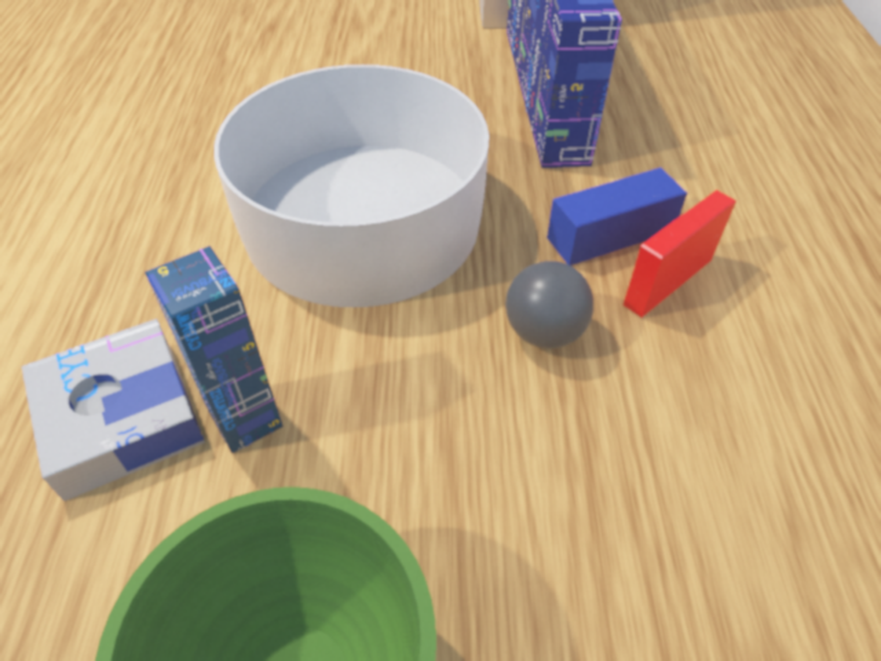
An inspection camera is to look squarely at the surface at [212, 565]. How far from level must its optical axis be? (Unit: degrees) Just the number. 19
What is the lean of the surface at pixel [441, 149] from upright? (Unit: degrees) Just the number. 4
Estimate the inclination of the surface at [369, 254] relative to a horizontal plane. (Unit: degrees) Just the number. 89
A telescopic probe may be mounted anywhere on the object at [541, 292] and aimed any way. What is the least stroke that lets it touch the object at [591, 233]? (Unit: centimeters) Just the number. 3
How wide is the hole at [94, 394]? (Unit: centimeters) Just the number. 2
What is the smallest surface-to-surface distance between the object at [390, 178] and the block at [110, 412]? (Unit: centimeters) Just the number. 6
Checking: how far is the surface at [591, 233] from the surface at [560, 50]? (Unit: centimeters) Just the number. 10
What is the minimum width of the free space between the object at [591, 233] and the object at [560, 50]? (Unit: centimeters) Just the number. 5
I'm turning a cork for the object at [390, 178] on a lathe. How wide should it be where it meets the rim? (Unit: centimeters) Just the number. 14
